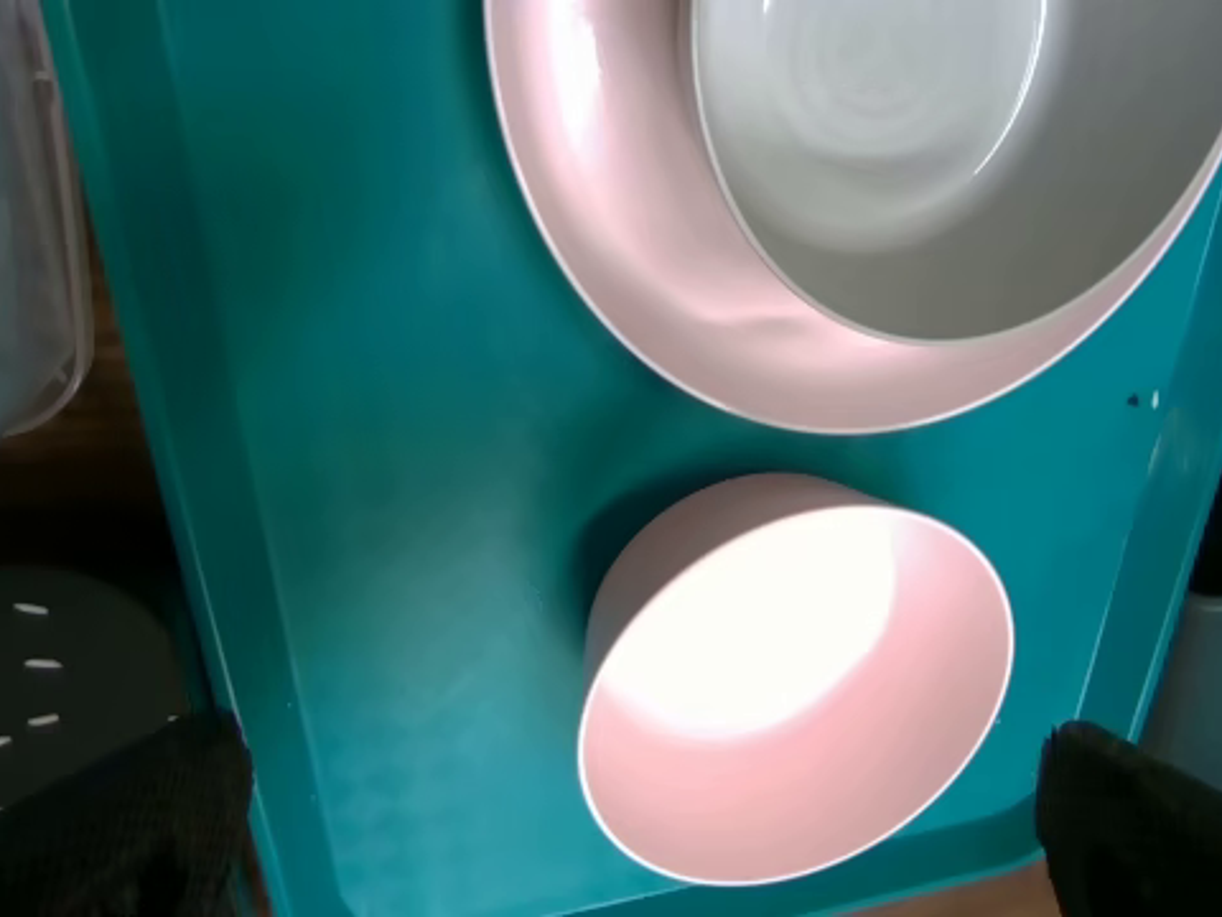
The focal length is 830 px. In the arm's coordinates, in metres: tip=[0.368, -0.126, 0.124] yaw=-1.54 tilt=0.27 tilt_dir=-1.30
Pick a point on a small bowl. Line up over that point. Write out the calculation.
Small bowl: at (800, 627)
Spot straight below the gripper: (514, 405)
Error right in the picture ≈ 0.085 m
Error up in the picture ≈ -0.080 m
Picture right, in the arm's axes = (cos(yaw), sin(yaw)) = (cos(-1.54), sin(-1.54)) = (0.031, -1.000)
Picture up, in the arm's axes = (-sin(yaw), cos(yaw)) = (1.000, 0.031)
Move = error right × picture right + error up × picture up = 0.085 × (0.031, -1.000) + (-0.080) × (1.000, 0.031) = (-0.077, -0.087) m
New position = tip + move = (0.368, -0.126) + (-0.077, -0.087) = (0.291, -0.213) m
Distance to move = √((-0.077)² + (-0.087)²) = 0.116 m
Already lined up (within 0.02 m)? 0.116 ≥ 0.02, so no
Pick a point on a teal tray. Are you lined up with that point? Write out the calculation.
Teal tray: at (426, 447)
Spot straight below the gripper: (514, 405)
Error right in the picture ≈ -0.022 m
Error up in the picture ≈ -0.009 m
Picture right, in the arm's axes = (cos(yaw), sin(yaw)) = (cos(-1.54), sin(-1.54)) = (0.031, -1.000)
Picture up, in the arm's axes = (-sin(yaw), cos(yaw)) = (1.000, 0.031)
Move = error right × picture right + error up × picture up = -0.022 × (0.031, -1.000) + (-0.009) × (1.000, 0.031) = (-0.010, 0.022) m
New position = tip + move = (0.368, -0.126) + (-0.010, 0.022) = (0.358, -0.104) m
Distance to move = √((-0.010)² + 0.022²) = 0.024 m
Lined up (within 0.02 m)? 0.024 ≥ 0.02, so no
